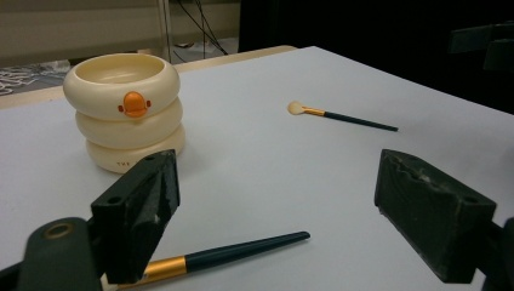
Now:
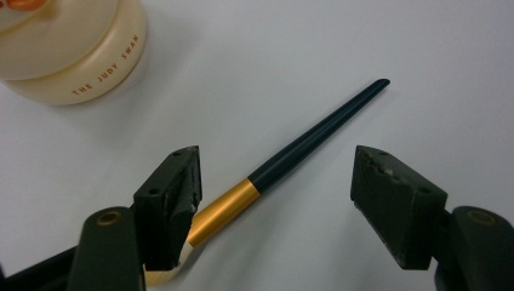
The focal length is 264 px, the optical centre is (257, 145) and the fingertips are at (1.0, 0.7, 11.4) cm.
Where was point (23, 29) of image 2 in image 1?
[120, 123]
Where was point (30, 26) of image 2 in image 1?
[125, 124]
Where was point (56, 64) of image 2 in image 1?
[120, 144]
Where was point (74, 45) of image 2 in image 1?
[137, 140]
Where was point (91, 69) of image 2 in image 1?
[135, 156]
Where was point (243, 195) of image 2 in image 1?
[173, 264]
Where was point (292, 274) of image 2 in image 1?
out of view
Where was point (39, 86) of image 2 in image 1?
[101, 152]
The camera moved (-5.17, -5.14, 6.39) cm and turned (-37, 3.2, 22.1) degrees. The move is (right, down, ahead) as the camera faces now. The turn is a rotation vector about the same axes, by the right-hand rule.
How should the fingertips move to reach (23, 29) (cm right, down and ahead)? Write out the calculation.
In image 1: (120, 123)
Lens distortion: small
Corrected for the turn = (120, 123) rotated by (37, -3.2, -22.1) degrees = (29, -5)
Shift in y = -5 − 29 = -34 px
Pixels from centre = -5 − 145 = -150 px
Depth = (focal length × move down − pixels from centre × move ahead) ÷ shift = (264 × (-5.14) − (-150) × 6.39) ÷ (-34) = (-1356.96 − (-958.5)) ÷ (-34) = -398.46 ÷ (-34) = 11.7 cm
Right of the camera = (x − centre x) × depth ÷ focal length = (23 − 257) × 11.7 ÷ 264 = -10.4 cm
Down from the camera = (y − centre y) × depth ÷ focal length = (29 − 145) × 11.7 ÷ 264 = -5.1 cm
Offset = (right, down, depth) − fingertips = (-10.4, -5.1, 11.7) − (1.0, 0.7, 11.4) = (-11.4, -5.8, 0.3) cm
If I closed now, would that point be between the fingertips? no
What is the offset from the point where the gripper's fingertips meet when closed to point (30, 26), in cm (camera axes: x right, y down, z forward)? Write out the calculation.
In image 1: (125, 124)
Lens distortion: small
Corrected for the turn = (125, 124) rotated by (37, -3.2, -22.1) degrees = (35, -6)
Shift in y = -6 − 26 = -32 px
Pixels from centre = -6 − 145 = -151 px
Depth = (focal length × move down − pixels from centre × move ahead) ÷ shift = (264 × (-5.14) − (-151) × 6.39) ÷ (-32) = (-1356.96 − (-964.89)) ÷ (-32) = -392.07 ÷ (-32) = 12.3 cm
Right of the camera = (x − centre x) × depth ÷ focal length = (30 − 257) × 12.3 ÷ 264 = -10.6 cm
Down from the camera = (y − centre y) × depth ÷ focal length = (26 − 145) × 12.3 ÷ 264 = -5.5 cm
Offset = (right, down, depth) − fingertips = (-10.6, -5.5, 12.3) − (1.0, 0.7, 11.4) = (-11.6, -6.2, 0.9) cm
If I closed now, would that point be between the fingertips? no
